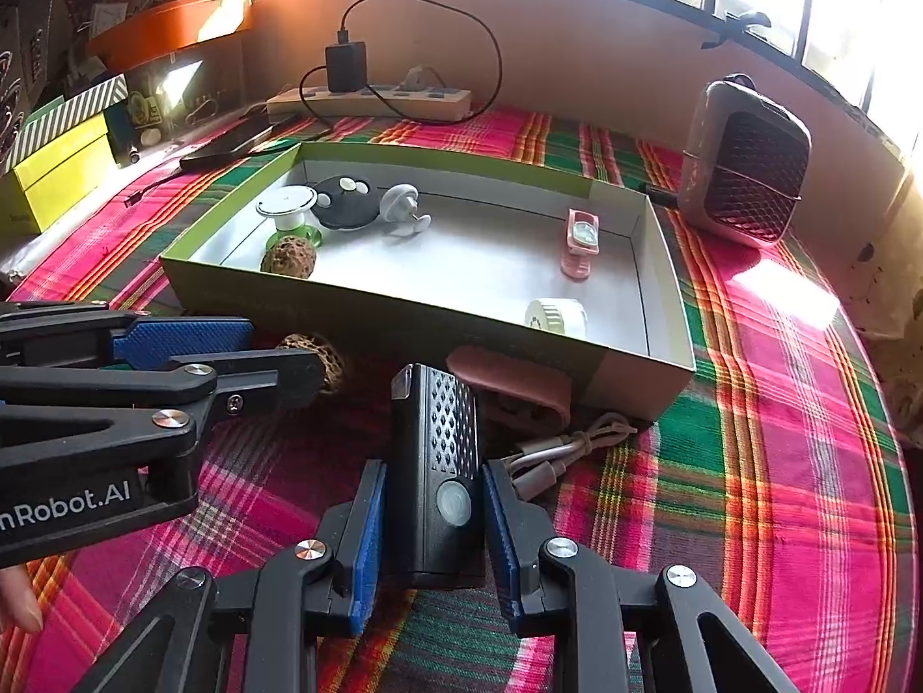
The span of the black flashlight from edge to edge is 2.7 centimetres.
The black flashlight is at a depth of 10.7 centimetres.
